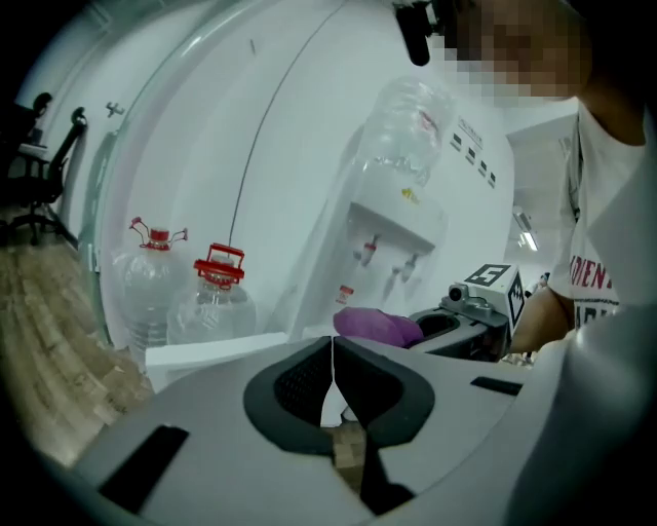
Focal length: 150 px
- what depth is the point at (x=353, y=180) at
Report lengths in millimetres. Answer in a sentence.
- The camera is separated from the point at (x=353, y=180) by 283 mm.
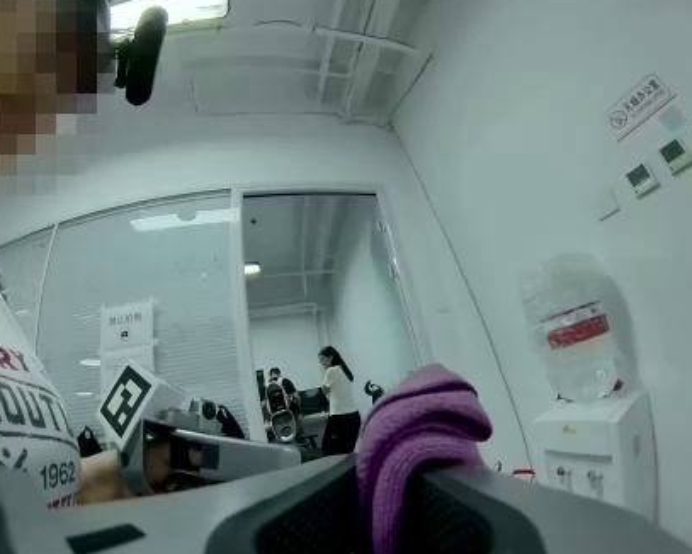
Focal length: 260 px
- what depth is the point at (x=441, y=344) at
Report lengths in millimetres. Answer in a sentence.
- The camera is separated from the point at (x=441, y=344) by 1319 mm.
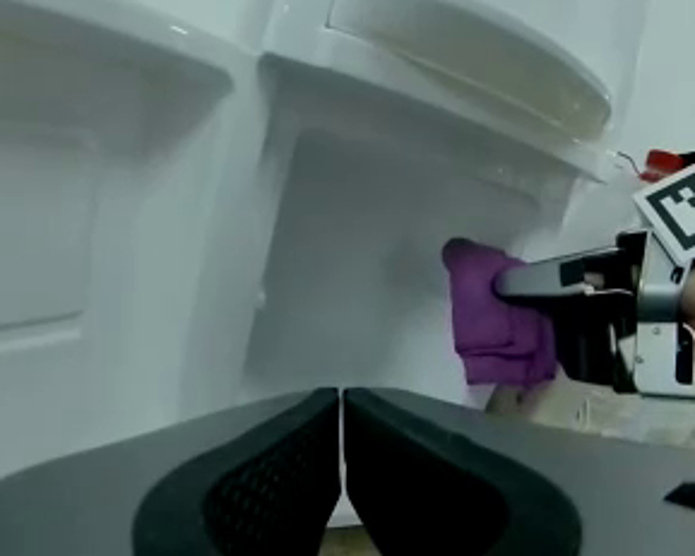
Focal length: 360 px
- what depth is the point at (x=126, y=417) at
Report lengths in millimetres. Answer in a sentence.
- The camera is separated from the point at (x=126, y=417) by 229 mm.
